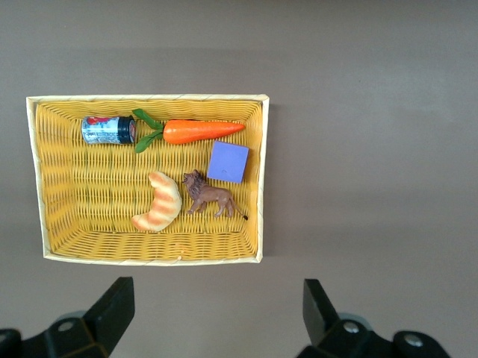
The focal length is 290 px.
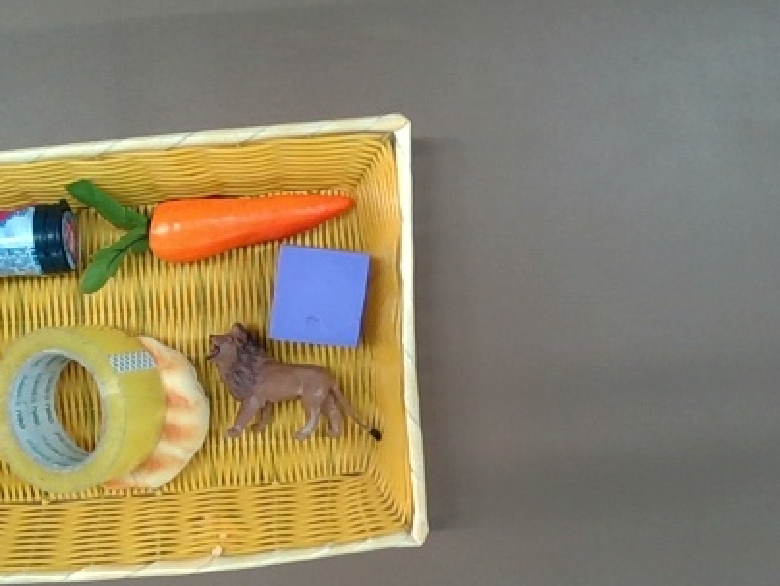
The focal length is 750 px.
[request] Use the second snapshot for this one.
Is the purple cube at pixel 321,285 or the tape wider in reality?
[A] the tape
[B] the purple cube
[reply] A
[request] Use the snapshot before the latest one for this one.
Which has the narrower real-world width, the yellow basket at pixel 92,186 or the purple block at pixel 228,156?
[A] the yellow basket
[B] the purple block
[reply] B
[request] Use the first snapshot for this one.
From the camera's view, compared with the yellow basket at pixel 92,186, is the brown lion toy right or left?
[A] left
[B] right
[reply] B
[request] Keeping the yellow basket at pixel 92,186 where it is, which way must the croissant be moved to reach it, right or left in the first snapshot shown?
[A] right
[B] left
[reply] B
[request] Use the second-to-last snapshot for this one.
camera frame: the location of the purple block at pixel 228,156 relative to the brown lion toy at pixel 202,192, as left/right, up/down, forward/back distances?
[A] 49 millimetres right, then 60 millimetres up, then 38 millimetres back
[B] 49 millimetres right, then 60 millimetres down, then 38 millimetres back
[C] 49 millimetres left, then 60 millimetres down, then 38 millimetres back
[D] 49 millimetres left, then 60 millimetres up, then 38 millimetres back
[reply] A
